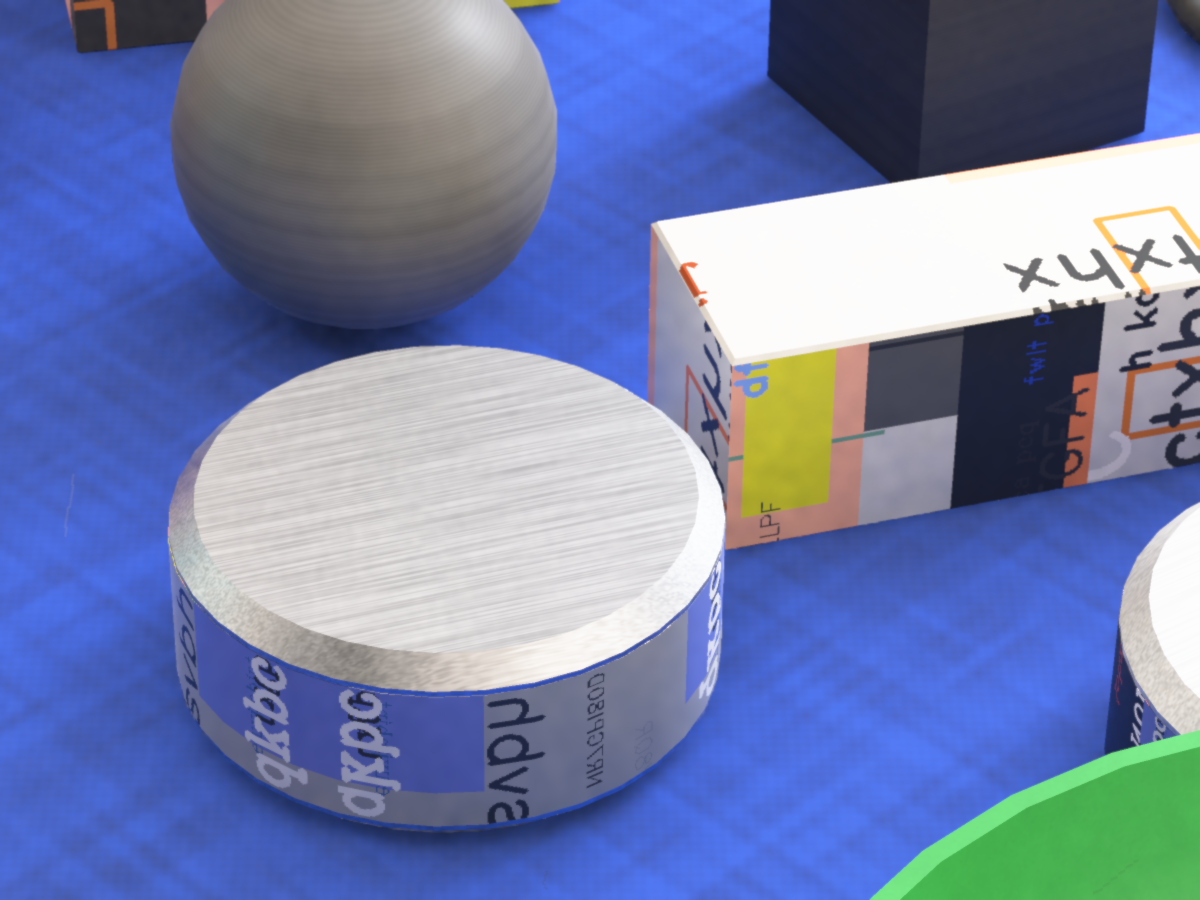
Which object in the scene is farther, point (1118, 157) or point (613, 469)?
point (1118, 157)

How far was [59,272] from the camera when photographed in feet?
2.41

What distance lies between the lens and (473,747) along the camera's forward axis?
0.60 m

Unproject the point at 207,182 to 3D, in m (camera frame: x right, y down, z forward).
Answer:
(-0.066, -0.045, 0.689)

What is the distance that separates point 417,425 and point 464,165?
0.06 meters

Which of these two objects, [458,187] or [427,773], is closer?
[427,773]

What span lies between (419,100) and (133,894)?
148mm

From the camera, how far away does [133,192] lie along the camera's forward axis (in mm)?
755

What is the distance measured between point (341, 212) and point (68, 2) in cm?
14.4

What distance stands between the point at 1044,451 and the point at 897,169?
0.309 ft

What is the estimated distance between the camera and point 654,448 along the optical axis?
0.64 metres

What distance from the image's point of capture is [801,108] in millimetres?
781

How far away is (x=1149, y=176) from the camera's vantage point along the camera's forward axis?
692 mm

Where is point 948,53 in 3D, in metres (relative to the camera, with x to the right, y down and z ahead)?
(0.062, -0.071, 0.737)

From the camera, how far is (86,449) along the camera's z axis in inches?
27.25

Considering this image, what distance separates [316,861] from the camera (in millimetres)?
611

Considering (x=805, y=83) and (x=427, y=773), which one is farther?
(x=805, y=83)

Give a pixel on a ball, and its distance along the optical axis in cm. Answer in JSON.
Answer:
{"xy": [364, 152], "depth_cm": 67.6}
